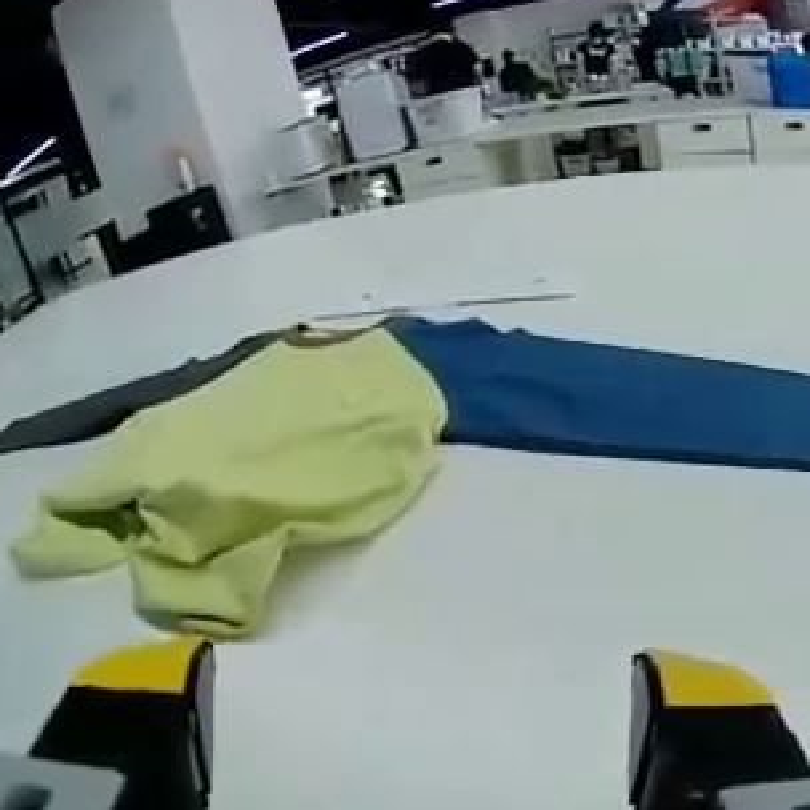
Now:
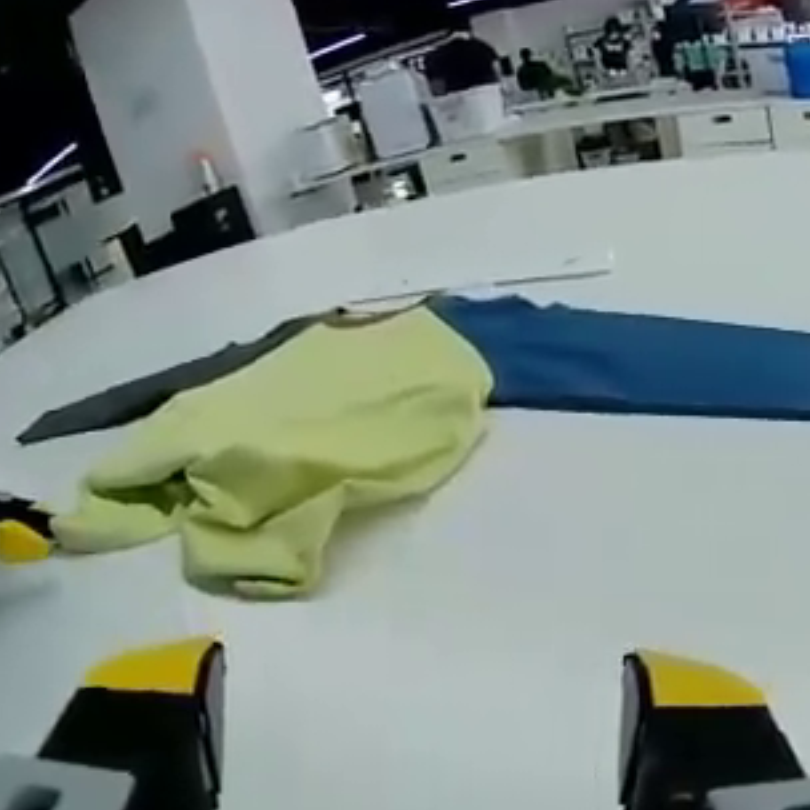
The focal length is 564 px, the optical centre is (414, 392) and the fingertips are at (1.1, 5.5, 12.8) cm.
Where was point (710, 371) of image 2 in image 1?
[671, 410]
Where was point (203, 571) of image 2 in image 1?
[152, 605]
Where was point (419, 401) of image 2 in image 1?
[370, 433]
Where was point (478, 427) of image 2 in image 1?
[428, 465]
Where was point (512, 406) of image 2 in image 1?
[464, 442]
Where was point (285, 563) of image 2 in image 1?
[228, 604]
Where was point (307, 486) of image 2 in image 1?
[251, 525]
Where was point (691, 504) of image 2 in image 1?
[640, 557]
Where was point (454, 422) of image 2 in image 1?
[402, 459]
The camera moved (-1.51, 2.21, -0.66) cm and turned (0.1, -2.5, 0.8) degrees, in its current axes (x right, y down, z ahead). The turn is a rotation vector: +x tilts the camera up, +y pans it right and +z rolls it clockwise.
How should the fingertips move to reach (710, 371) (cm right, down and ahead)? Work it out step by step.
Same point in image 1: (671, 410)
Lens distortion: too large to triangulate
Depth: about 31.6 cm
Right of the camera: about 18.3 cm
Down from the camera: about -1.3 cm
Offset = (right, down, depth) - fingertips = (18.3, -1.3, 31.6) - (1.1, 5.5, 12.8) = (17.2, -6.8, 18.8) cm
Between the fingers? no
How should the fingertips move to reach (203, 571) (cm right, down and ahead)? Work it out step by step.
Same point in image 1: (152, 605)
Lens distortion: too large to triangulate
Depth: about 27.7 cm
Right of the camera: about -11.3 cm
Down from the camera: about 9.6 cm
Offset = (right, down, depth) - fingertips = (-11.3, 9.6, 27.7) - (1.1, 5.5, 12.8) = (-12.4, 4.1, 14.9) cm
Between the fingers? no
